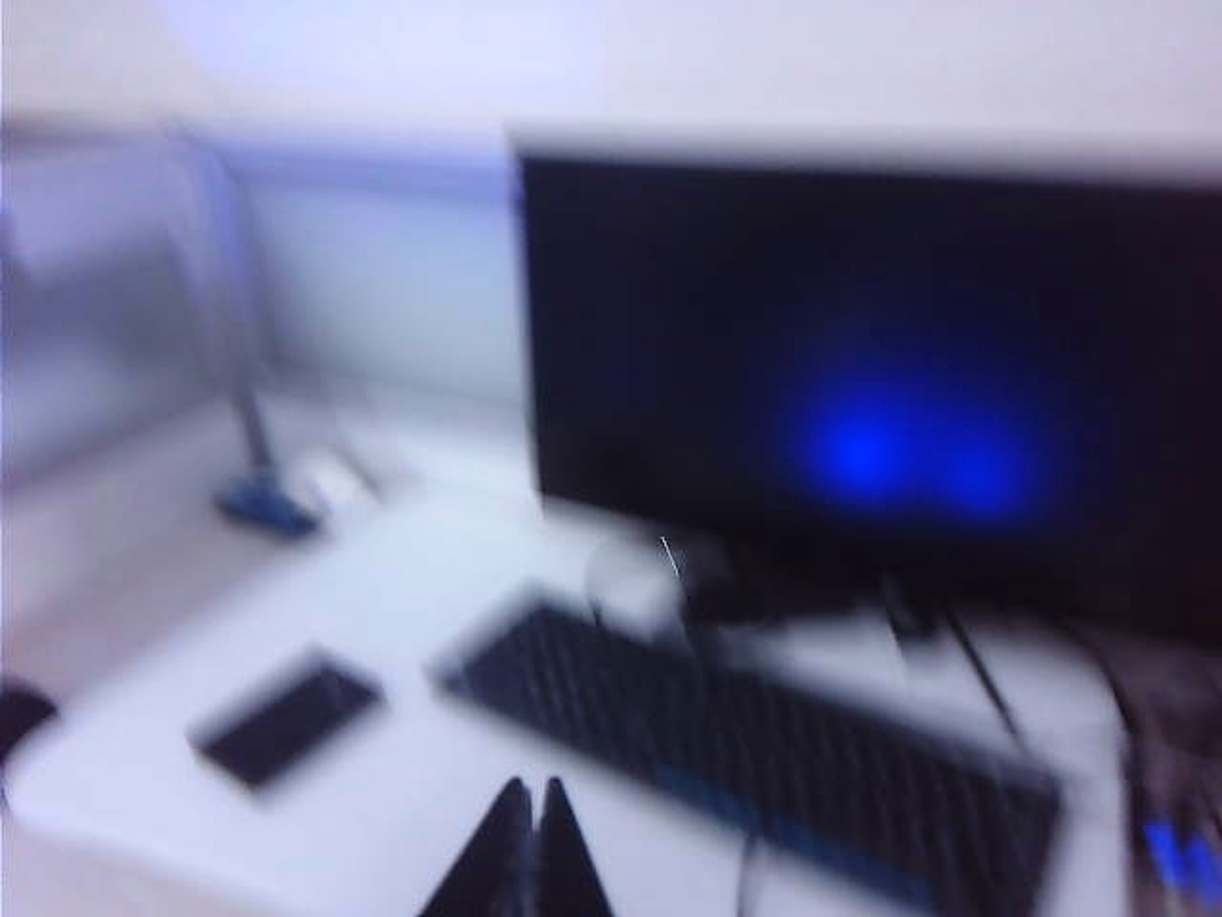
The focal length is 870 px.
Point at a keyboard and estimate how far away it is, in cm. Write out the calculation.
Location: (936, 820)
Edges: (457, 665), (1046, 857)
Size in the image = √((1046 − 457)² + (857 − 665)²) = 620 px
Actual size ≈ 42.2 cm
Depth = focal length × actual size / size in the image = 870 × 42.2 / 620 = 59.2 cm
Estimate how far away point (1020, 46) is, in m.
0.581
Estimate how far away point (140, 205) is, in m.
0.869
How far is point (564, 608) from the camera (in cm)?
74.3
